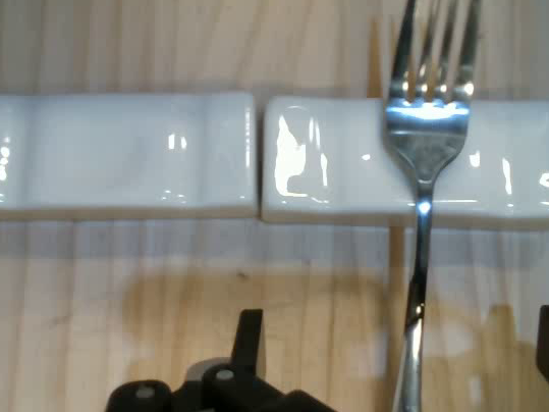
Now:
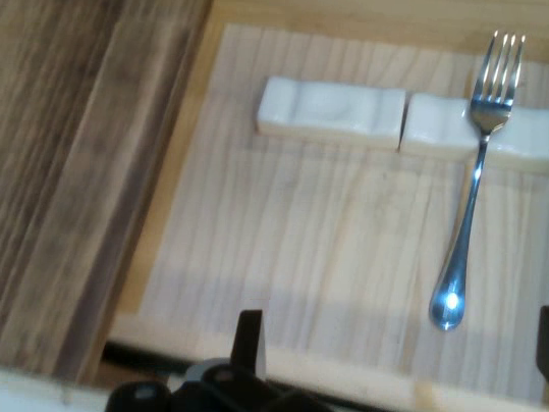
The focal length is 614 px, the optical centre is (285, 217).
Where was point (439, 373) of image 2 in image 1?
out of view
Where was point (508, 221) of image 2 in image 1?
[483, 333]
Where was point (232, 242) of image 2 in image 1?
out of view
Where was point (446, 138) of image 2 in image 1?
[348, 194]
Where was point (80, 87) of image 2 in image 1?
out of view
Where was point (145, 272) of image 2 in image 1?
out of view
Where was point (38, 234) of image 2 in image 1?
out of view
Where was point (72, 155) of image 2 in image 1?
out of view
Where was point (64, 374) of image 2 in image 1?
out of view
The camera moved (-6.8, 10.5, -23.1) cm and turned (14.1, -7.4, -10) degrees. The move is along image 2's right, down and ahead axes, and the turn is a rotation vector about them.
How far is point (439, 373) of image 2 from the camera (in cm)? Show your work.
In image 1: out of view, so can't triangulate
Depth ~ 39.8 cm
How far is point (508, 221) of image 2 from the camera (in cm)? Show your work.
In image 1: (483, 333)
Lens distortion: small
Without the rotation = (483, 333) rotated by (-14.1, 7.4, 10) degrees = (557, 558)
Disparity in y = 558 - 221 = 337 px
Pixels from centre = 558 - 217 = 341 px
Depth = (focal length * move down - pixels from centre * move ahead) / disparity = (614 * 10.5 - 341 * (-23.1)) / 337 = (6447 - (-7877.1)) / 337 = 14324.1 / 337 = 42.5 cm
